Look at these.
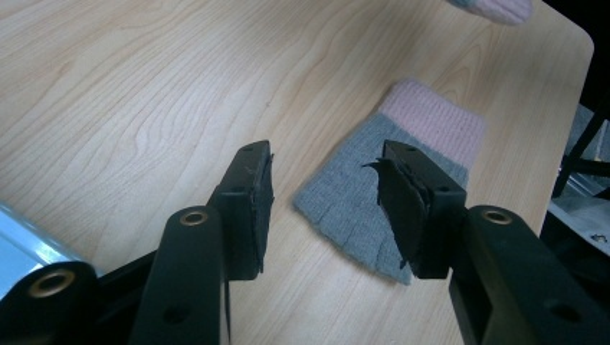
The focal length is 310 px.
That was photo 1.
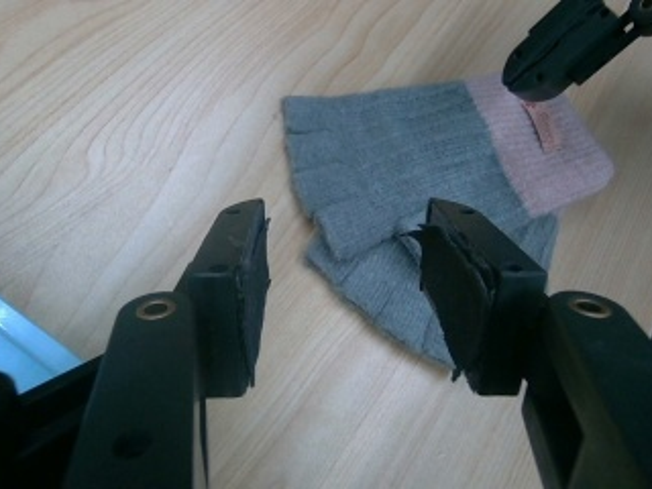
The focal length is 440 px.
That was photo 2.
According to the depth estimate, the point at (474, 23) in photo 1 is 12.9 inches from the camera.
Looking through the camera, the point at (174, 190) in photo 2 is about 8.1 inches away.
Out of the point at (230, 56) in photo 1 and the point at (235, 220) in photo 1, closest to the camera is the point at (235, 220) in photo 1.
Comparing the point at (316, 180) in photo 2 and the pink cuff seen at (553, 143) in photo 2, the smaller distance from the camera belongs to the point at (316, 180) in photo 2.
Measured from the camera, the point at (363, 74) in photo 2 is 10.2 inches away.
